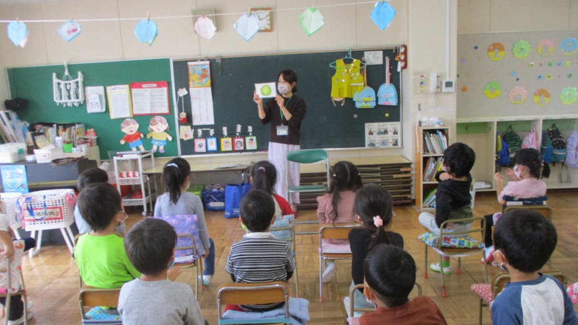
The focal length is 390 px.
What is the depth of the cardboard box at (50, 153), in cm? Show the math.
Edges: (35, 157), (62, 150)
True size ≈ 29.2 cm
Size in pixels = √((62 − 35)² + (157 − 150)²) = 28 px
Distance = focal length × true size ÷ size in pixels = 390 × 29.2 ÷ 28 = 406.7 cm
